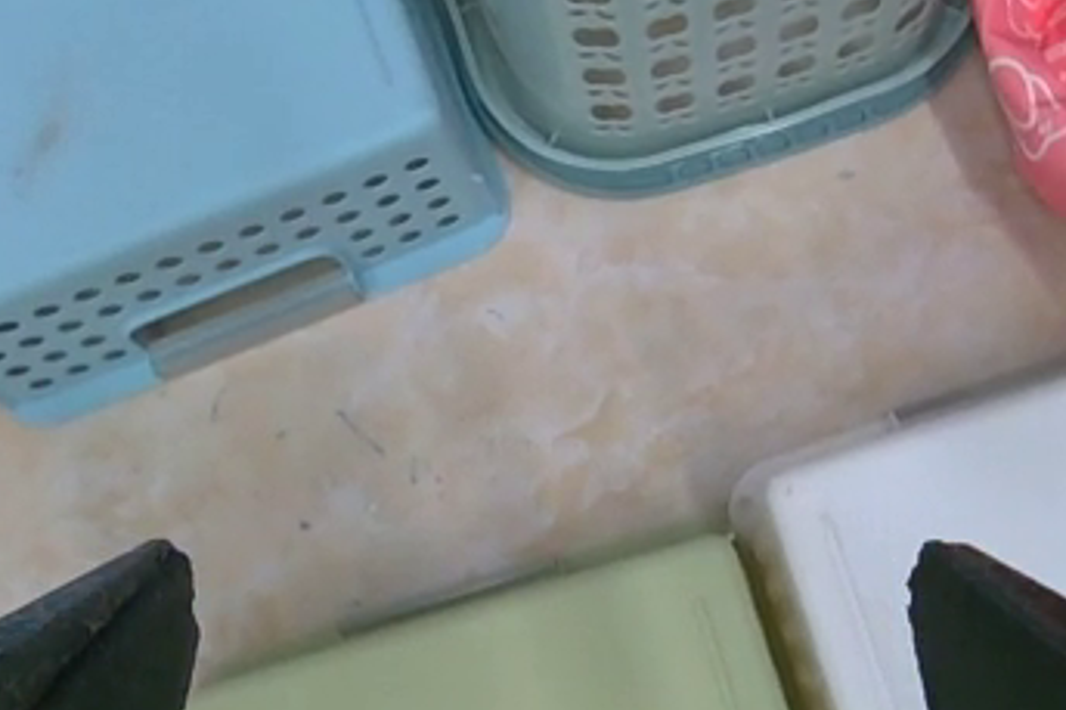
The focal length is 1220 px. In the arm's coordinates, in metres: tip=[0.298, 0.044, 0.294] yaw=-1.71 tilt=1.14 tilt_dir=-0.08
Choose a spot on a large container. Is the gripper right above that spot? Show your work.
Large container: pixel (159, 125)
Where the gripper would land: (649, 657)
Error right in the image ≈ -0.153 m
Error up in the image ≈ 0.165 m
Image right, in the arm's axes = (cos(yaw), sin(yaw)) = (cos(-1.71), sin(-1.71)) = (-0.139, -0.990)
Image up, in the arm's axes = (-sin(yaw), cos(yaw)) = (0.990, -0.139)
Move = error right * image right + error up * image up = -0.153 * (-0.139, -0.990) + 0.165 * (0.990, -0.139) = (0.185, 0.129) m
Target = tip + move = (0.298, 0.044) + (0.185, 0.129) = (0.483, 0.173) m
Length of the move = sqrt(0.185^2 + 0.129^2) = 0.226 m
Lined up (within 0.02 m)? 0.226 >= 0.02, so no
